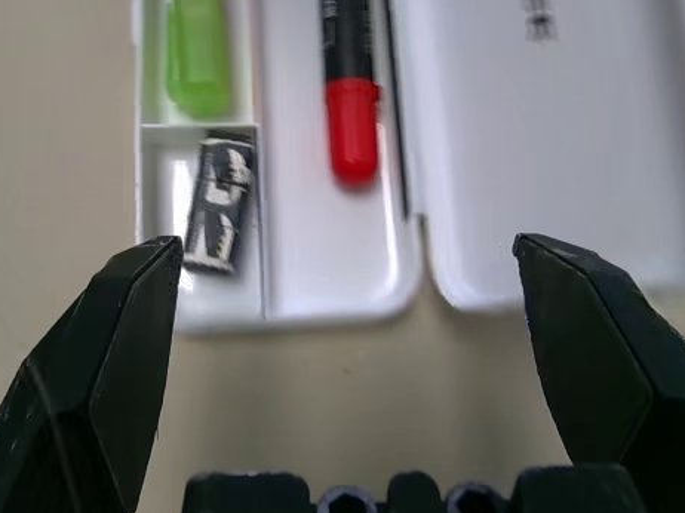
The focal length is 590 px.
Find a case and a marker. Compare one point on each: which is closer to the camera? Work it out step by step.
Case: pixel (564, 101), depth: about 14.7 cm
Marker: pixel (352, 94), depth: about 18.4 cm
Compare the depths: 14.7 < 18.4
Closer: case
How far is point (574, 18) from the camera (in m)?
0.14
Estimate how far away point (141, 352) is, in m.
0.10
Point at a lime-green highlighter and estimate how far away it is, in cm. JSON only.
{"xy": [197, 42], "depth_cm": 17.6}
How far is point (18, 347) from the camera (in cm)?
17.1
